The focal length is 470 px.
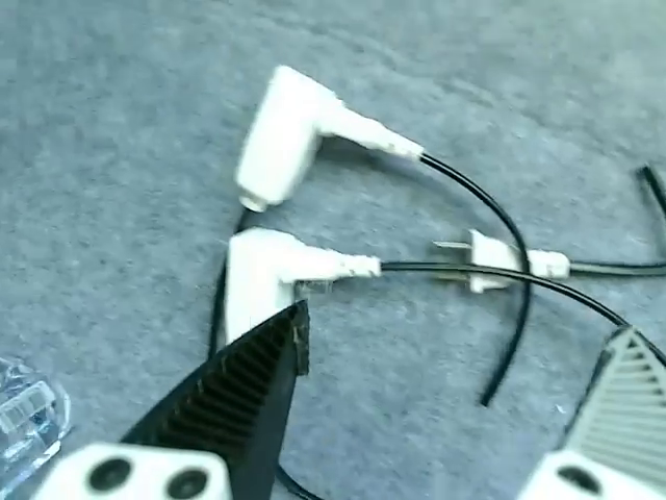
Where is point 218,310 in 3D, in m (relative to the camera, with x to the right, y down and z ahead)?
(-0.052, 0.027, 0.211)

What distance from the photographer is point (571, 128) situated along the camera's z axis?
0.184 metres

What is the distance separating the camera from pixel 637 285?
0.192 m

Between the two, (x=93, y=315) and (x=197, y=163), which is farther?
(x=93, y=315)

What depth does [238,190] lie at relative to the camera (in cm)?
20.8

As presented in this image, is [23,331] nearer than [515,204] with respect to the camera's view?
No

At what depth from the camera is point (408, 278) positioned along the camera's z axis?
20.5 cm

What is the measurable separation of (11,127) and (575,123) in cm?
24.5

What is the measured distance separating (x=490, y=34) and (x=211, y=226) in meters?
0.140

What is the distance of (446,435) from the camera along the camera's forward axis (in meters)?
0.218

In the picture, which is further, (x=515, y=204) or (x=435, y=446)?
(x=435, y=446)

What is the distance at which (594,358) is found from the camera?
0.201m

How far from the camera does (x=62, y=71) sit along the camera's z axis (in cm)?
20.8

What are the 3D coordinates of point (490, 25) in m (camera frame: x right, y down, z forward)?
(0.060, -0.086, 0.180)

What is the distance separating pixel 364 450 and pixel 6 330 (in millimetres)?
191

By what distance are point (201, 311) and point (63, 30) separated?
0.137 meters

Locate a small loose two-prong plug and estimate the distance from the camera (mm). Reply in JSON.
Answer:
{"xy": [483, 260], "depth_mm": 185}

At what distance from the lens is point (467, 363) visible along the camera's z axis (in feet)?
0.685
